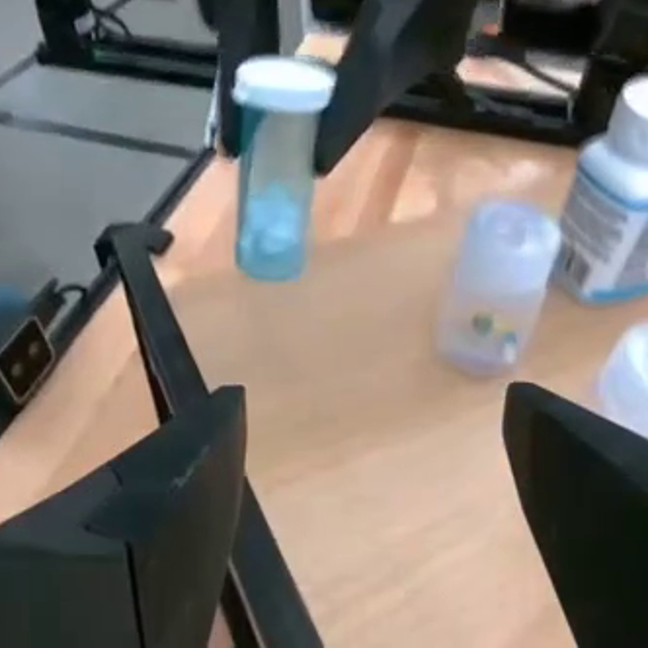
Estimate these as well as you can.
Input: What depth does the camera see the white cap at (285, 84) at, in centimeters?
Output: 16.2 centimeters.
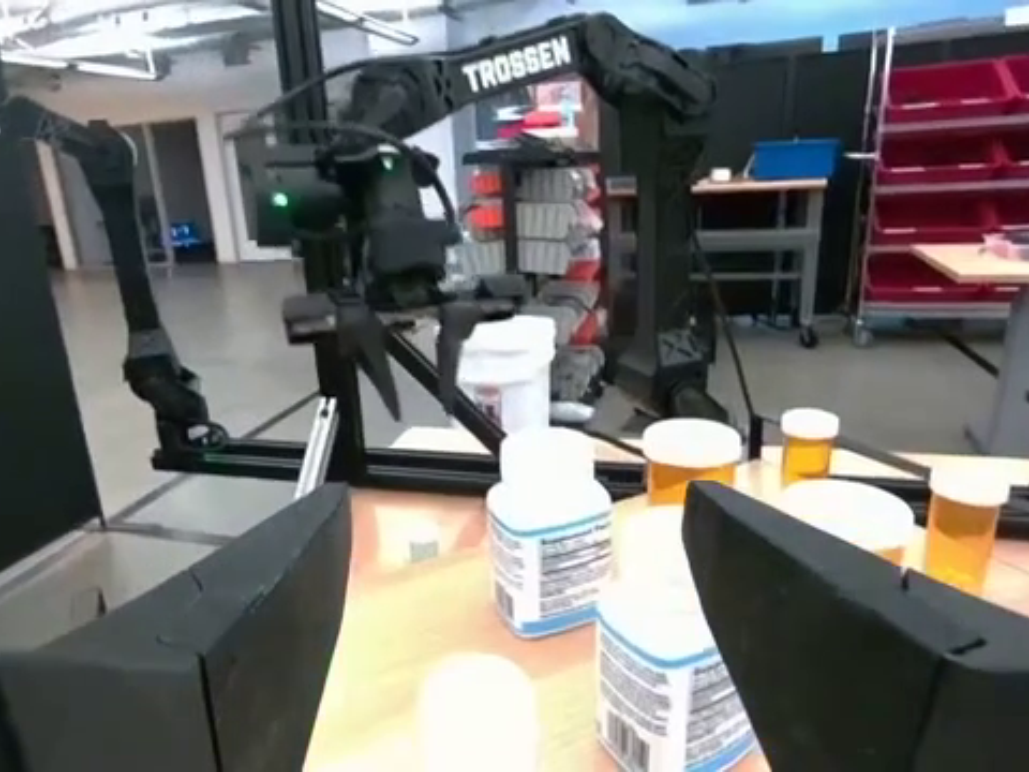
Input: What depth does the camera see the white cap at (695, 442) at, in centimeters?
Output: 32.8 centimeters.
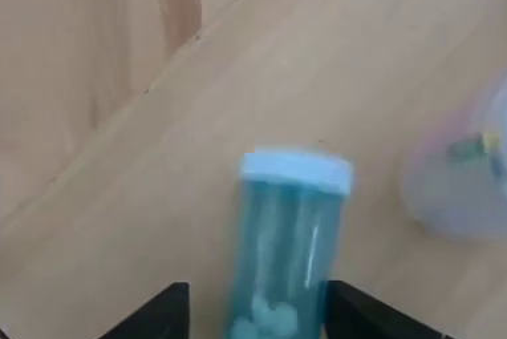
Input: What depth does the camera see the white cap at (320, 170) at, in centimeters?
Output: 9.6 centimeters.
